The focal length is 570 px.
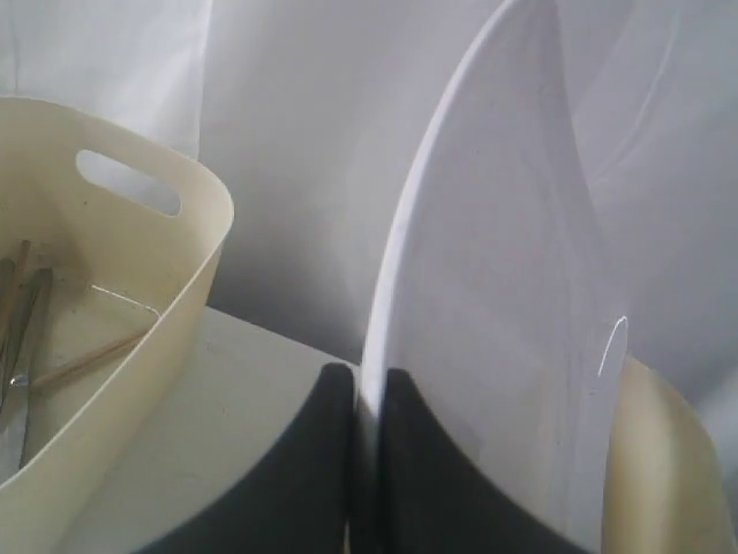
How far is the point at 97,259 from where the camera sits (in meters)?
0.44

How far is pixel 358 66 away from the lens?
38.6 centimetres

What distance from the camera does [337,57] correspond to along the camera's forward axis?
385 mm

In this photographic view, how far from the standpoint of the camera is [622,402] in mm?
370

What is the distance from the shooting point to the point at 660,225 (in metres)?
0.41

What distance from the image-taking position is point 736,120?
0.35m

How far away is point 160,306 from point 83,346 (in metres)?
0.06

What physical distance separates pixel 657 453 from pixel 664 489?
0.073 feet

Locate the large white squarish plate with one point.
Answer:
(496, 290)

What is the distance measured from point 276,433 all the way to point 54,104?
26.4 centimetres

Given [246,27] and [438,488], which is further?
[246,27]

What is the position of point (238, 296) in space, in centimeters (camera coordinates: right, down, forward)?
(-11.8, 4.2, 52.0)

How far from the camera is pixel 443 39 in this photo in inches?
14.18

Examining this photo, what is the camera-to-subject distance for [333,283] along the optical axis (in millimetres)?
504

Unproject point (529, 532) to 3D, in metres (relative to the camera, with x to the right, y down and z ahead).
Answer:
(0.017, 0.029, 0.060)

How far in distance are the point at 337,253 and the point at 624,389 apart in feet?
0.79

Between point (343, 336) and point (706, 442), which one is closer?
point (706, 442)

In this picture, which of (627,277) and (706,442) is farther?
(627,277)
